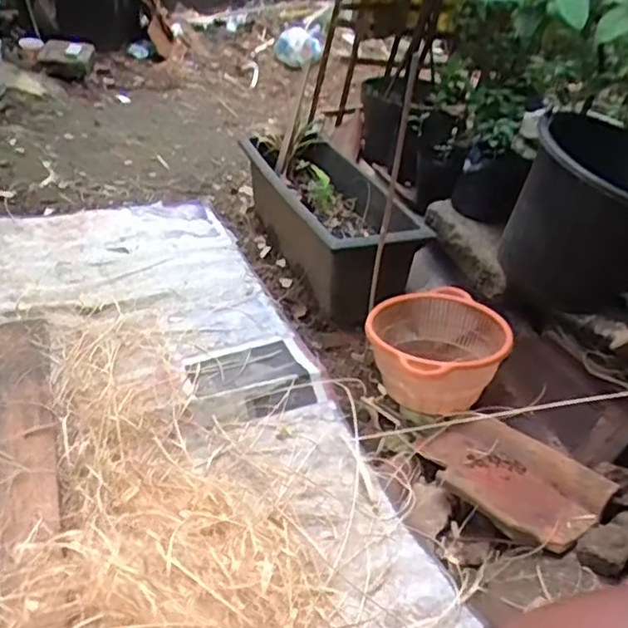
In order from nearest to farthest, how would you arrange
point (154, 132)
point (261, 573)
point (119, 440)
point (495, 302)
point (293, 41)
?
1. point (261, 573)
2. point (119, 440)
3. point (495, 302)
4. point (154, 132)
5. point (293, 41)

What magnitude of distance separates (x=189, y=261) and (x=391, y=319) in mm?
531

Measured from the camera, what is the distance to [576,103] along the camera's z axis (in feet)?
3.683

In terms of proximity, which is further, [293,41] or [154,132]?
[293,41]

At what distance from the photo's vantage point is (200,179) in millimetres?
1884

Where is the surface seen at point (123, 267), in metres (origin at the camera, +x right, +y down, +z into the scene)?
(-0.429, -0.106, 1.498)

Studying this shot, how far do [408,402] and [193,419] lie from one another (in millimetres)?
374

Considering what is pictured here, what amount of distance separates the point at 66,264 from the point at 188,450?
2.121 feet

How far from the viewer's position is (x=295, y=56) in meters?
2.682

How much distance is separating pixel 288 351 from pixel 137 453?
37.1cm

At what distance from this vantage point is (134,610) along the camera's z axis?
2.066 feet

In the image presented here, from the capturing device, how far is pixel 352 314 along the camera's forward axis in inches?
52.81

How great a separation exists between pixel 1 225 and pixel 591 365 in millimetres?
1314

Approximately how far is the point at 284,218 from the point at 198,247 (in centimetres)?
26.7

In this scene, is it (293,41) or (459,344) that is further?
(293,41)

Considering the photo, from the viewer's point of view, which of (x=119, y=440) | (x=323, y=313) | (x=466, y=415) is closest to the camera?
(x=119, y=440)

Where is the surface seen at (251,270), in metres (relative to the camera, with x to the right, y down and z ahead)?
(-0.141, -0.098, 1.500)

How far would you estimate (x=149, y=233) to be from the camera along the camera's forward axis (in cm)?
157.0

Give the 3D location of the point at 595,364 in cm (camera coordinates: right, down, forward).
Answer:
(46.0, 8.2, 108.8)

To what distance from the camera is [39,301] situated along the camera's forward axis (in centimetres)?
138.6

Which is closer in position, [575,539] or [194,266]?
[575,539]

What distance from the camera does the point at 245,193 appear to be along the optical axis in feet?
6.059

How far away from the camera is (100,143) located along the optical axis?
2018 millimetres
